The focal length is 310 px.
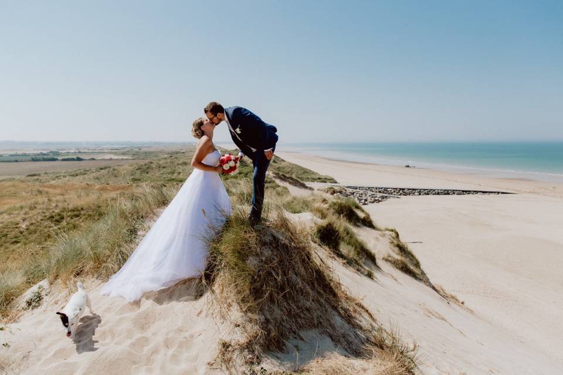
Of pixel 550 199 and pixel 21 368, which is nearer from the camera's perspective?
pixel 21 368

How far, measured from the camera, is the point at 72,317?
3.48 m

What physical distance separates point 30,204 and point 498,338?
61.3 feet

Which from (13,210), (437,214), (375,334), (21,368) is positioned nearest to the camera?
(21,368)

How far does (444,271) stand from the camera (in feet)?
36.9

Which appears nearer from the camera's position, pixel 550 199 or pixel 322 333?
pixel 322 333

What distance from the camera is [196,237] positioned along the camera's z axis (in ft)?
13.5

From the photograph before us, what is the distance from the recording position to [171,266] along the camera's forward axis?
4.00 meters

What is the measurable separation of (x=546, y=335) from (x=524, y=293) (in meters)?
2.54

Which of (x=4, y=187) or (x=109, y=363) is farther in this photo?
(x=4, y=187)

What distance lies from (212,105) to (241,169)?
59.6 feet

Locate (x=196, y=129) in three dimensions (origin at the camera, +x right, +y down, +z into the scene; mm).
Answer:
(-1193, -813, 4352)

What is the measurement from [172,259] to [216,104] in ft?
7.19

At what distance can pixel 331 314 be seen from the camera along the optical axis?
4008mm

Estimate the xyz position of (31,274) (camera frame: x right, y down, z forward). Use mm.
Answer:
(-4563, 1589, 5641)

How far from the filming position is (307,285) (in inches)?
161

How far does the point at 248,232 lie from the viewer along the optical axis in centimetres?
400

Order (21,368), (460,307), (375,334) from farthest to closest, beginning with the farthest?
(460,307) > (375,334) > (21,368)

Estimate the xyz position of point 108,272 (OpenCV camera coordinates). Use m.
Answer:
(-2.76, 1.35, 4.93)

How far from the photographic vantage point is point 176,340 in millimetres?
3393

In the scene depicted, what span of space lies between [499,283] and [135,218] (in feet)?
37.2

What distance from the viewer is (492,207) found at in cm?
2258

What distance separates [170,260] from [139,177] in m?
27.2
